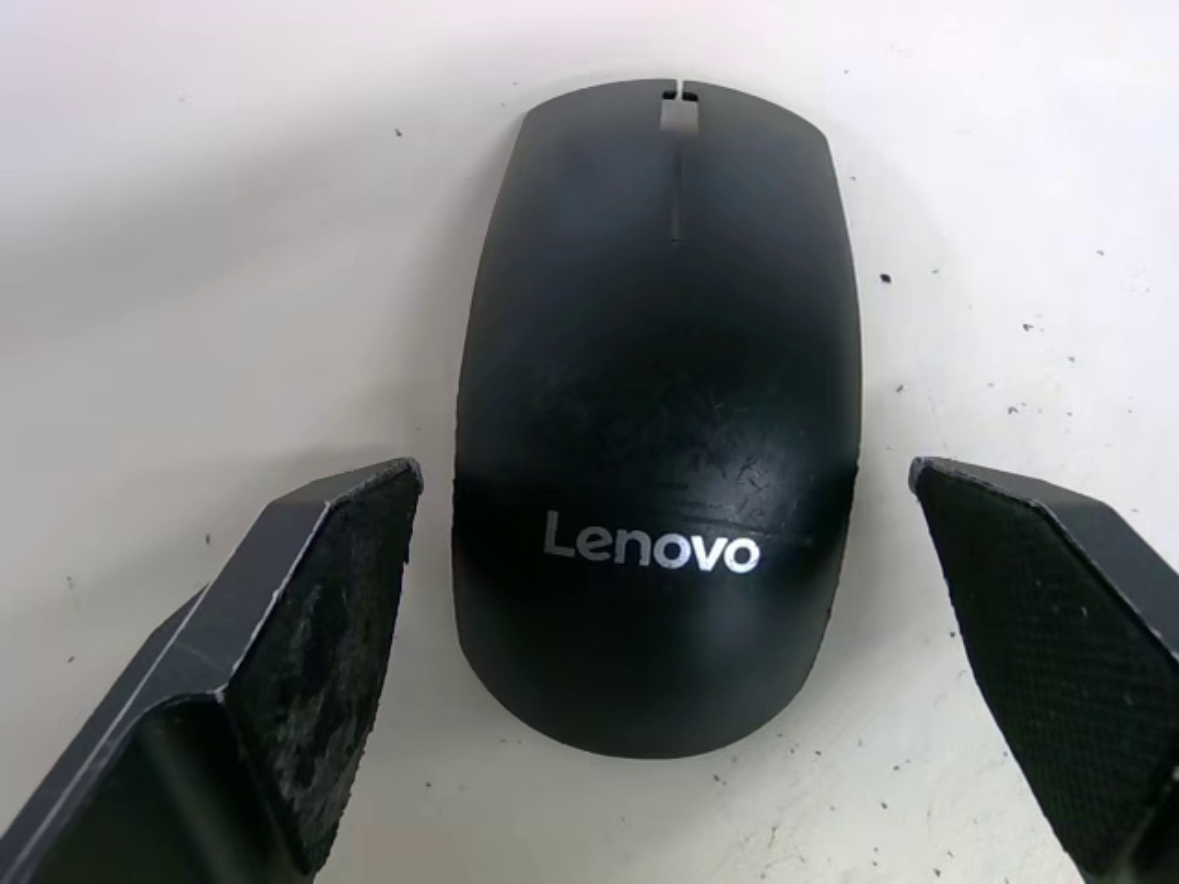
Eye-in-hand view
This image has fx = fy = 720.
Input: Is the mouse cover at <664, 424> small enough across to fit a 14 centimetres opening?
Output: yep
